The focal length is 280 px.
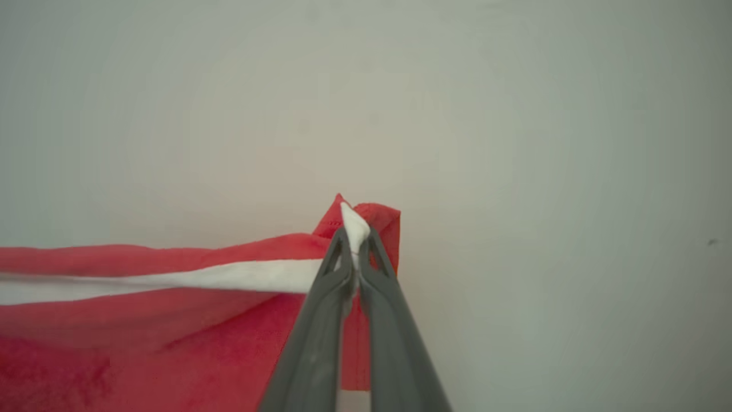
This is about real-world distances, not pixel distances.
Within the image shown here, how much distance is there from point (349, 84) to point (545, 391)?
1.179 ft

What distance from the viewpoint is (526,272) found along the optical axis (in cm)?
24.2

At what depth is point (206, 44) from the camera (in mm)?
271

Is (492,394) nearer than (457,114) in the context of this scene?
No

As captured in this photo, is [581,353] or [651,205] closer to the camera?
[651,205]

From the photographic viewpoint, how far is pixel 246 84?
0.246 m

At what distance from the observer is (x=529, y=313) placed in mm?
258

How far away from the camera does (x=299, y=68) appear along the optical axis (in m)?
0.235

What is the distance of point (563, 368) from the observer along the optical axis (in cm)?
27.9

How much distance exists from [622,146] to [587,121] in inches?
1.31

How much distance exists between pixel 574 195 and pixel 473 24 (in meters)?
0.144

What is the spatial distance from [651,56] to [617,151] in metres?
0.061

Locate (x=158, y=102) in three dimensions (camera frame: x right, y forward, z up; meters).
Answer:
(-0.213, 0.283, 0.129)

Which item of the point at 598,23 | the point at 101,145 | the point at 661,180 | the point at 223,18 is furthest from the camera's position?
the point at 101,145

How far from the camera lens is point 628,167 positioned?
0.198 m

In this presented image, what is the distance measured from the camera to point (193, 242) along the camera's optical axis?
0.277 meters

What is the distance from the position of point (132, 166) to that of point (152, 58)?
0.114 m

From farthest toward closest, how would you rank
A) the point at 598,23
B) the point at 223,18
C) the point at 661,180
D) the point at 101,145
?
the point at 101,145, the point at 223,18, the point at 661,180, the point at 598,23

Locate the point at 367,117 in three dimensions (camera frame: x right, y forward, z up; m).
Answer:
(0.001, 0.210, 0.083)

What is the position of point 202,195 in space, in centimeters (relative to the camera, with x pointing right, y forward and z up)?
(-15.4, 26.4, 3.0)

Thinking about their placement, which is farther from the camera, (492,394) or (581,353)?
(492,394)

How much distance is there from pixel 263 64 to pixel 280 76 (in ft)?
0.095

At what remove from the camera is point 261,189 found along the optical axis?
0.245 metres
